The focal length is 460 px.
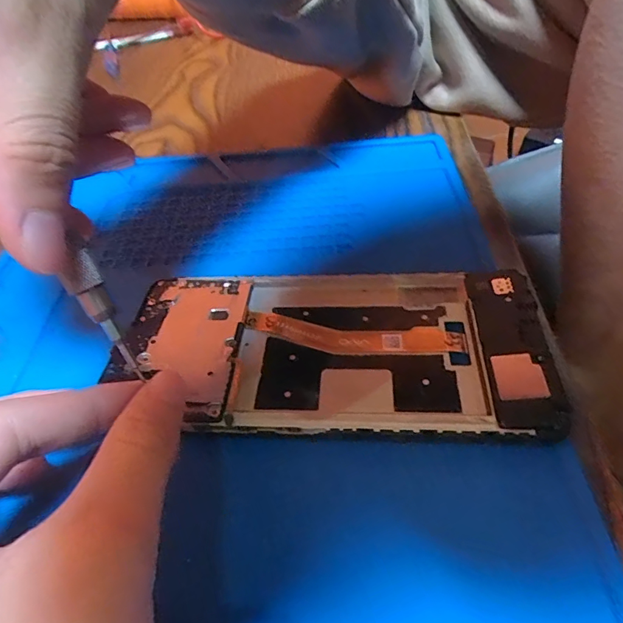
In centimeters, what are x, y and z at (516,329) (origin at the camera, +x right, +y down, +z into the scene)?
(7.0, 0.6, 15.5)

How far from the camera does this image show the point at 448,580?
0.390 feet

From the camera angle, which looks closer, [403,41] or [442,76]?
[403,41]

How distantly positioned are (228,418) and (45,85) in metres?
0.10

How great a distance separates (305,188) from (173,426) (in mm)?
159

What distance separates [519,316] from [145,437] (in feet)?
0.41

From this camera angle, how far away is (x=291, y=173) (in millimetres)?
253

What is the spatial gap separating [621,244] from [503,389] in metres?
0.17

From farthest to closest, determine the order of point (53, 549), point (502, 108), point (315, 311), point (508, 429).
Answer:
point (502, 108) > point (315, 311) > point (508, 429) > point (53, 549)

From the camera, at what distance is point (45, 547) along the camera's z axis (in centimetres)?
8.2

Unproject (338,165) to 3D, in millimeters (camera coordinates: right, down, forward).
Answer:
(15, -83, 257)

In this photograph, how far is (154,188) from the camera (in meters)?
0.25

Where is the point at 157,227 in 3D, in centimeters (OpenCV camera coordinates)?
(-7.8, -4.3, 23.2)

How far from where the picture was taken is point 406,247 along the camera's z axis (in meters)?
0.20

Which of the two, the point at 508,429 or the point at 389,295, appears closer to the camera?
the point at 508,429

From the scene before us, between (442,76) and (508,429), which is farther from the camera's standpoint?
(442,76)

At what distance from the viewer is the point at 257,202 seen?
0.784 feet

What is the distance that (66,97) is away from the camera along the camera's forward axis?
0.336 feet

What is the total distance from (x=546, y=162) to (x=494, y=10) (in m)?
0.30

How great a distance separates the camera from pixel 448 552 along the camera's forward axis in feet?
0.40

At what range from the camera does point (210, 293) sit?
184 millimetres

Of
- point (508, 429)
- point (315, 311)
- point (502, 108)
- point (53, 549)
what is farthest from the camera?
point (502, 108)

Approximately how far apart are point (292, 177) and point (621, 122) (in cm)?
16.1
